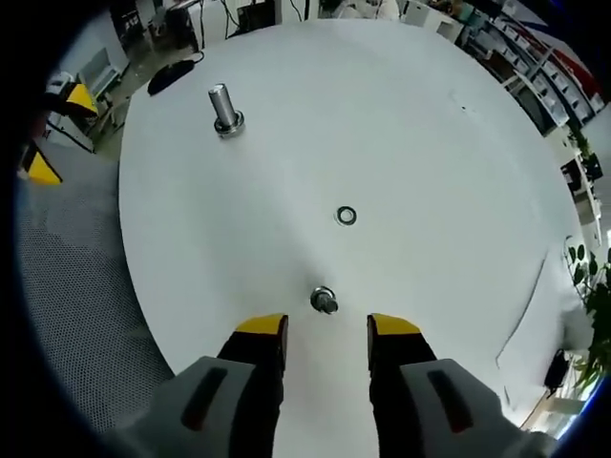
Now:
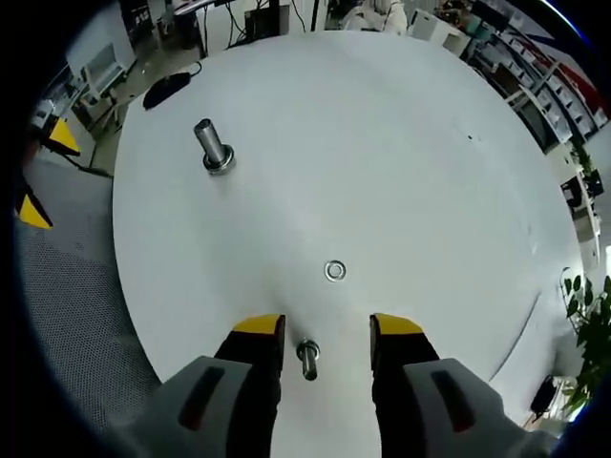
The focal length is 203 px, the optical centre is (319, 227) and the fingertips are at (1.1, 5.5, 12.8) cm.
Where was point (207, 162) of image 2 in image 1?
[218, 126]
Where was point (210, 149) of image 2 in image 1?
[222, 112]
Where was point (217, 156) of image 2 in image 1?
[228, 120]
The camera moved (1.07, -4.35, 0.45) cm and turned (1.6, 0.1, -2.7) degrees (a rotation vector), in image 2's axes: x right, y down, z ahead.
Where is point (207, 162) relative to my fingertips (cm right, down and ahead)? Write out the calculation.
In image 1: (218, 126)
Lens distortion: too large to triangulate
Depth by eye ~ 18.9 cm
Right of the camera ~ -12.2 cm
Down from the camera ~ -7.1 cm
Offset = (right, down, depth) - fingertips = (-12.2, -7.1, 18.9) - (1.1, 5.5, 12.8) = (-13.3, -12.6, 6.1) cm
Between the fingers? no
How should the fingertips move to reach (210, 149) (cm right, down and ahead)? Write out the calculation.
In image 1: (222, 112)
Lens distortion: too large to triangulate
Depth by eye ~ 16.9 cm
Right of the camera ~ -10.8 cm
Down from the camera ~ -7.8 cm
Offset = (right, down, depth) - fingertips = (-10.8, -7.8, 16.9) - (1.1, 5.5, 12.8) = (-11.9, -13.3, 4.1) cm
Between the fingers? no
